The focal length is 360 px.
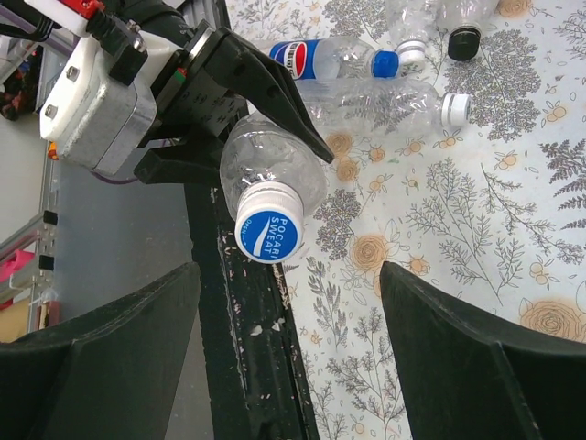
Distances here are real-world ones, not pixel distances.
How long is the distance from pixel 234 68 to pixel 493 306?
289 mm

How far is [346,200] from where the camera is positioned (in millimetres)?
422

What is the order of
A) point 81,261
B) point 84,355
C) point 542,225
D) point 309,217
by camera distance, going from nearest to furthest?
1. point 84,355
2. point 542,225
3. point 309,217
4. point 81,261

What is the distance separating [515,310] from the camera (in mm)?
307

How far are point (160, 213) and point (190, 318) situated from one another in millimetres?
500

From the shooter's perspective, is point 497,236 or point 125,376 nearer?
point 125,376

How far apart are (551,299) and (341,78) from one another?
0.322 meters

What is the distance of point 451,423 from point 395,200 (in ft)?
1.067

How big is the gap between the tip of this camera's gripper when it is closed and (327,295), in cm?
26.1

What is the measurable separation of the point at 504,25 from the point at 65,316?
80.6 centimetres

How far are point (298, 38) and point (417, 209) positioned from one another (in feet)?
1.121

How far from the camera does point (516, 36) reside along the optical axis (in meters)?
0.374

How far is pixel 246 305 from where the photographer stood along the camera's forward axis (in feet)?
1.501

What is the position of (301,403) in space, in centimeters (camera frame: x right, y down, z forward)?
(0.9, 19.4, 38.7)

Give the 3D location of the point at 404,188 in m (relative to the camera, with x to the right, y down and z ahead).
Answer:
(0.120, -0.039, 0.390)

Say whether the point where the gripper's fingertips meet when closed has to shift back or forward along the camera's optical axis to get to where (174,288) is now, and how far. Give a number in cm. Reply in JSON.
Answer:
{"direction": "back", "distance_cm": 3.2}

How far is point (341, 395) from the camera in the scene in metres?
0.362

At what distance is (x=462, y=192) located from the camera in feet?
1.172

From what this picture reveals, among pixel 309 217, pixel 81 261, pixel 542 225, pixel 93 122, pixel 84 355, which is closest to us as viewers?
pixel 84 355

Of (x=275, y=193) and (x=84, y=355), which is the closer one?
(x=84, y=355)

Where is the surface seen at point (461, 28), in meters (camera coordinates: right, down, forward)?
(0.172, -0.200, 0.366)

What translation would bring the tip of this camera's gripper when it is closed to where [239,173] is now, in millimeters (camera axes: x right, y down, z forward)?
(-27, -45, 39)

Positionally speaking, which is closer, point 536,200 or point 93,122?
point 93,122

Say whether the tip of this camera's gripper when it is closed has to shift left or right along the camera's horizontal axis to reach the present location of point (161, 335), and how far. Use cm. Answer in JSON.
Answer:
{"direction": "left", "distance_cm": 3.7}

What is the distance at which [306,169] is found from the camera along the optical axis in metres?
0.193

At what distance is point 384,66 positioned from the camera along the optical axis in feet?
1.317

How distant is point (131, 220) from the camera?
63.6cm
